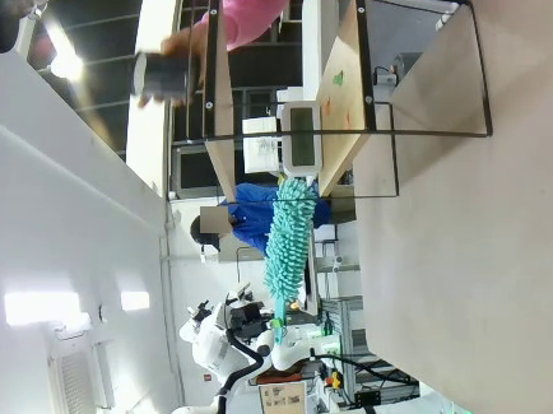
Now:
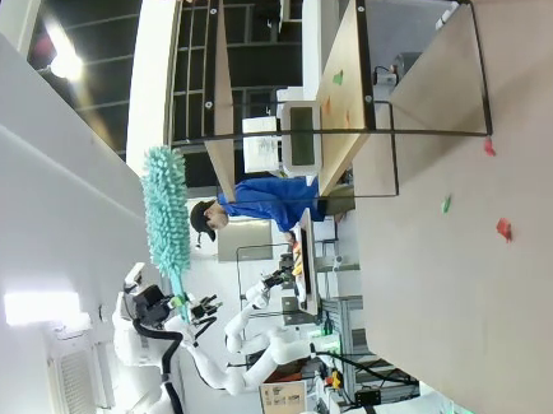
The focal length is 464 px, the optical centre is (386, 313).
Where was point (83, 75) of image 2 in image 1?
[83, 75]
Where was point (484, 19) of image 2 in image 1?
[484, 20]
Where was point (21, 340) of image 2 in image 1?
[21, 340]
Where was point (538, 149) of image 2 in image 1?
[537, 150]
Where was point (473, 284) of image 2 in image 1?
[473, 285]
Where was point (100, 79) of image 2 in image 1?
[100, 79]
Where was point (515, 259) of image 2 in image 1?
[514, 260]
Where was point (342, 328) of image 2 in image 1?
[342, 328]
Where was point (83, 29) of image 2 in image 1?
[83, 30]
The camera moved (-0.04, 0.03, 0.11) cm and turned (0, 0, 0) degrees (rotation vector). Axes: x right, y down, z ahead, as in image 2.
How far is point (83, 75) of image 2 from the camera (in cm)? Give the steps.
Same point in image 1: (83, 75)
Lens distortion: too large to triangulate
Depth ≈ 393.5 cm
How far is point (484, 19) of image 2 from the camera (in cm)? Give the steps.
Same point in image 1: (484, 20)
Lens distortion: too large to triangulate
Depth ≈ 50.9 cm
